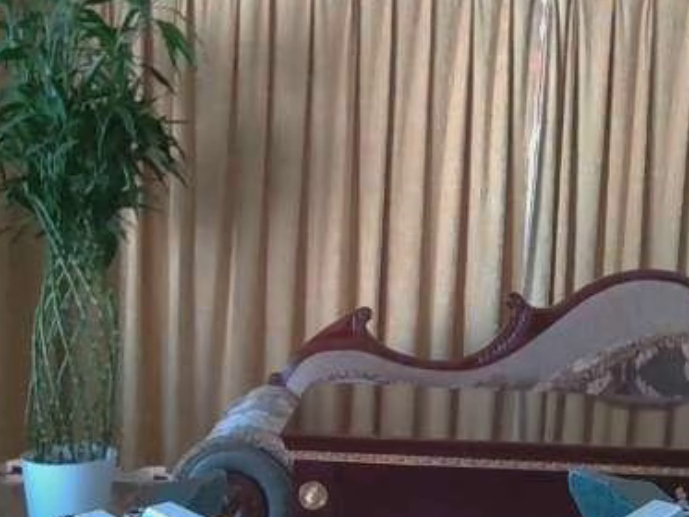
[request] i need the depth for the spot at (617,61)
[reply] 3.27 m.
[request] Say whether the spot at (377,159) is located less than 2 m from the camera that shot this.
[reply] No.
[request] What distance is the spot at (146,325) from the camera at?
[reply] 3.29 m.
